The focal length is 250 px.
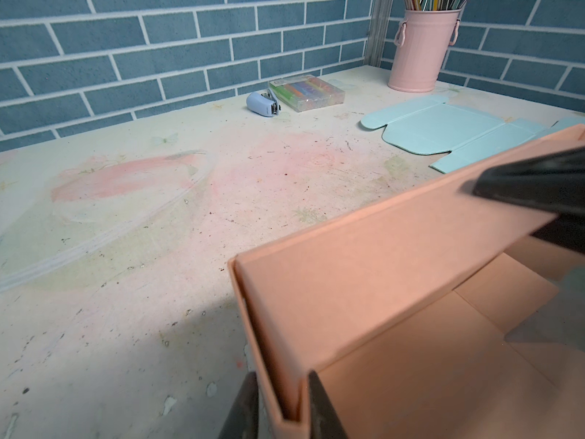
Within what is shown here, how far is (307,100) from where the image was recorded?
1.518ft

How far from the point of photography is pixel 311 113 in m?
0.458

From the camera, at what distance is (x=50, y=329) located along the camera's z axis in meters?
0.158

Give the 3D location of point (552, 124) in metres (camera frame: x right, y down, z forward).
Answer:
(0.402, -0.136, 0.419)

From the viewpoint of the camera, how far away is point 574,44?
19.14 inches

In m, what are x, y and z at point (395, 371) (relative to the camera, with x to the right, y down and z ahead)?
(0.060, 0.083, 0.141)

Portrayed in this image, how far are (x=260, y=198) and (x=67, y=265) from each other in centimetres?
18.3

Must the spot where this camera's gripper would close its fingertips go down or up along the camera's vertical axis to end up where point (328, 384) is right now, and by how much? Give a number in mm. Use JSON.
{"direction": "down", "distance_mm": 28}

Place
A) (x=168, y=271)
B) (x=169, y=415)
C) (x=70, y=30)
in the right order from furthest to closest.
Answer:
(x=70, y=30), (x=168, y=271), (x=169, y=415)

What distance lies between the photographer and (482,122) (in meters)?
0.412

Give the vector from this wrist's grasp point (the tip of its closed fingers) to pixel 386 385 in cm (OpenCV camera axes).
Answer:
(5.8, 2.9, 4.5)

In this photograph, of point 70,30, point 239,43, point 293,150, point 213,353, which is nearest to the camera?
point 213,353

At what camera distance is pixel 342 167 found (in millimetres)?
319

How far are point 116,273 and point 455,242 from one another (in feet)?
0.761

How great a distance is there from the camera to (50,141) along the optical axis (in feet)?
1.244

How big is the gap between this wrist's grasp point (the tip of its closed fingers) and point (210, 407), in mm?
66

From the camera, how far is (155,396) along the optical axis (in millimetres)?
130

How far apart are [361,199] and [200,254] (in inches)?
6.74

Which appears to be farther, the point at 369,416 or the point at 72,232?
the point at 72,232

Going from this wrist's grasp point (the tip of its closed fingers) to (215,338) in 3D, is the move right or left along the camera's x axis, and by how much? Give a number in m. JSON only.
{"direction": "left", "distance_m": 0.045}

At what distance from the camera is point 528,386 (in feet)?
0.452

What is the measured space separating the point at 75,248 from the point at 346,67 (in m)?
0.764

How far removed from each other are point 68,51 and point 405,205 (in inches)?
20.96

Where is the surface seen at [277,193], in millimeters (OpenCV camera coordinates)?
(-18, -25, 277)

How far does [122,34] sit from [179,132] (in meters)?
0.179

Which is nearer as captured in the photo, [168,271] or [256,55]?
[168,271]

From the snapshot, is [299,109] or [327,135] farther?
[299,109]
